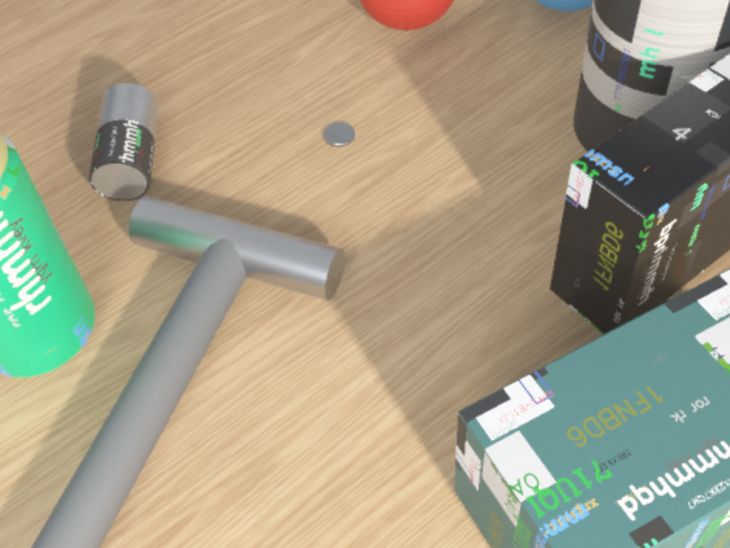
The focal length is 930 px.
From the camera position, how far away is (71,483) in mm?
389

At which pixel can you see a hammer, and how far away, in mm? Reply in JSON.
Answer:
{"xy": [159, 383], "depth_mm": 414}

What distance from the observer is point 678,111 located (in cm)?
39.8

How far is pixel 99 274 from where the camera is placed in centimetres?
48.1

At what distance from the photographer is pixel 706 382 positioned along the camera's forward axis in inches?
13.56

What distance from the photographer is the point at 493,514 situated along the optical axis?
1.190 ft

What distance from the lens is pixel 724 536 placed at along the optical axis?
360 mm

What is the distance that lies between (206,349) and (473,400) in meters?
0.127

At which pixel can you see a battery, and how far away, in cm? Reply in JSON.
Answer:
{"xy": [124, 142], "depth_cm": 49.1}

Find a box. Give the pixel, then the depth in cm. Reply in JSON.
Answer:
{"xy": [658, 446], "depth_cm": 33.1}

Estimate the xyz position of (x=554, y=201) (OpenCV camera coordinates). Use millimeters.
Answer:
(99, -38, 493)

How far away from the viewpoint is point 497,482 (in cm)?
33.8

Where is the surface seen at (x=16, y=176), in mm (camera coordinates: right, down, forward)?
(-141, -39, 366)

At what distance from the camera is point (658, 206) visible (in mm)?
369
